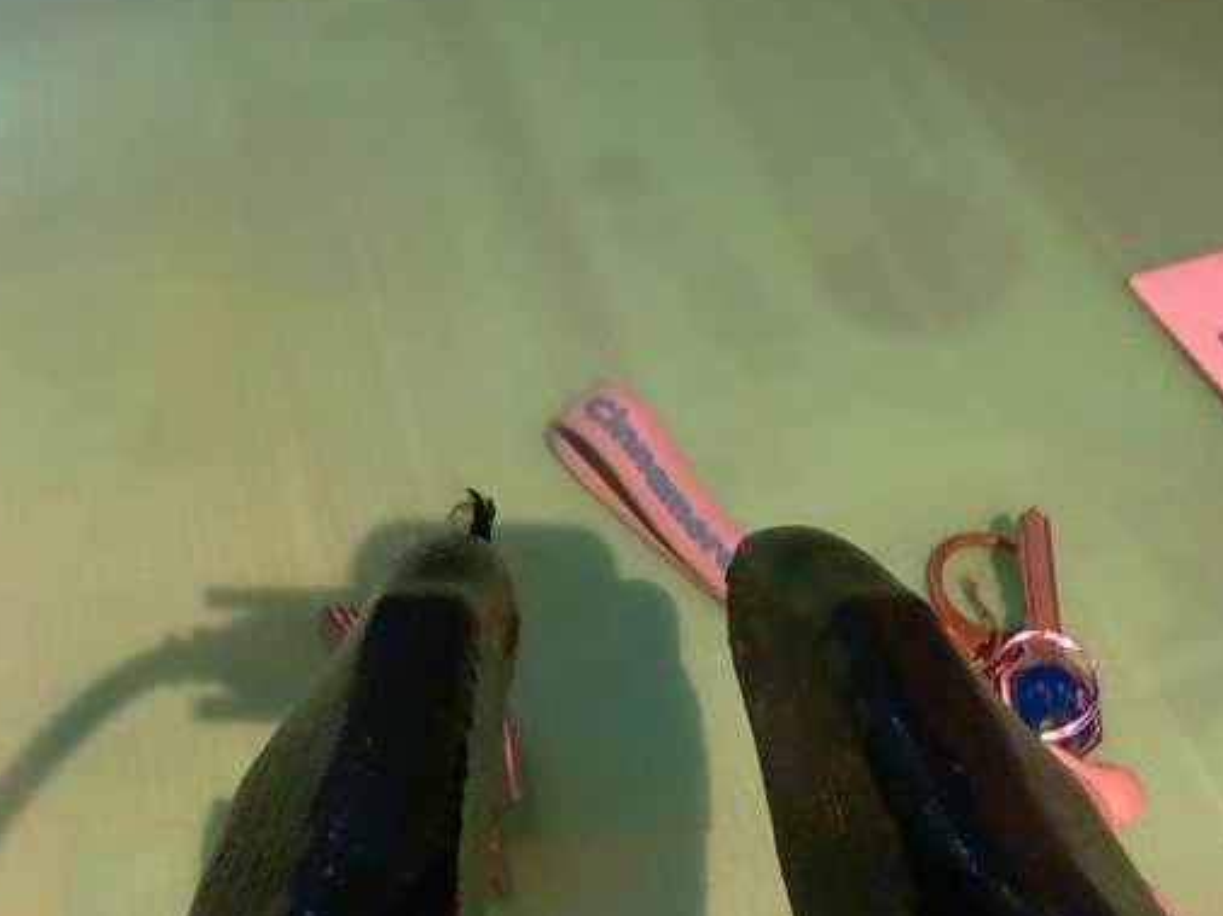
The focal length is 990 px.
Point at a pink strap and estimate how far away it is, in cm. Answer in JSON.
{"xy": [651, 482], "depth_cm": 19.1}
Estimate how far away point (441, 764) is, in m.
0.066
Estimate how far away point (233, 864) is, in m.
0.064
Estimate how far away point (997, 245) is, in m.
0.252
